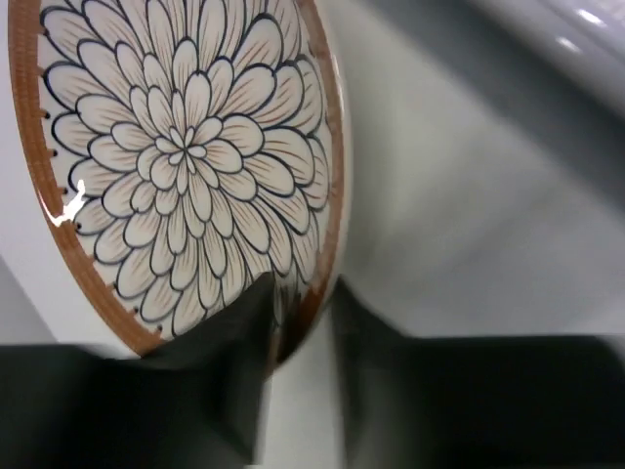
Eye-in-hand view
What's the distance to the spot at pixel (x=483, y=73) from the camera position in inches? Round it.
4 inches
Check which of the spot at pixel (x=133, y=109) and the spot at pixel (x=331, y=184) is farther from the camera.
the spot at pixel (x=133, y=109)
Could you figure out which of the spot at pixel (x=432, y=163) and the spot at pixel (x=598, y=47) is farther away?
the spot at pixel (x=432, y=163)
